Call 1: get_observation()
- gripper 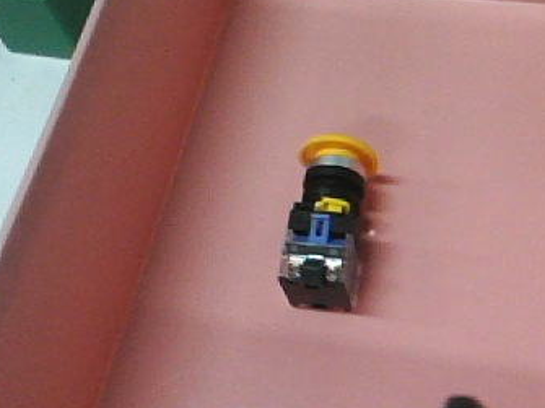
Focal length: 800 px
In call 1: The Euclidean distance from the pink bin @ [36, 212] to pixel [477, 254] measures 0.19 m.
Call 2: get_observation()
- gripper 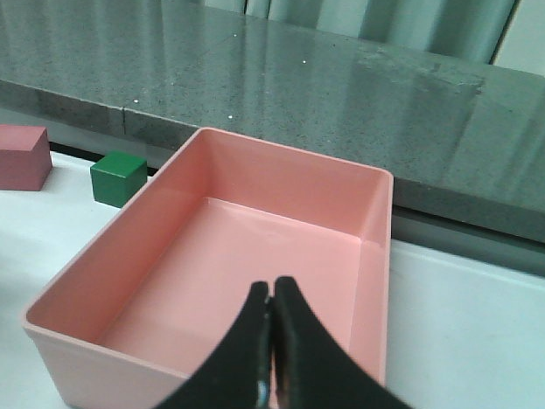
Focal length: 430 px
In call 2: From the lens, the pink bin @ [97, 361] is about 0.28 m away.
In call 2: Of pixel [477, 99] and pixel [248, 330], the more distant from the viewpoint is pixel [477, 99].
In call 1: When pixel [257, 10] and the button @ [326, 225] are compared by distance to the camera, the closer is the button @ [326, 225].
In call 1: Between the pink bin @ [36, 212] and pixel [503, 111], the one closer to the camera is the pink bin @ [36, 212].
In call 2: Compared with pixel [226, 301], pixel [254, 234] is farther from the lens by 0.09 m.
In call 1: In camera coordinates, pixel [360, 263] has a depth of 0.37 m.
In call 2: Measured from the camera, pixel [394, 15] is 1.05 m away.
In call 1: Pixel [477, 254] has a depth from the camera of 0.37 m.
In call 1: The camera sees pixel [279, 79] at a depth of 0.44 m.
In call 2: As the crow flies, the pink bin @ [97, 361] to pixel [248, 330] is 0.23 m.
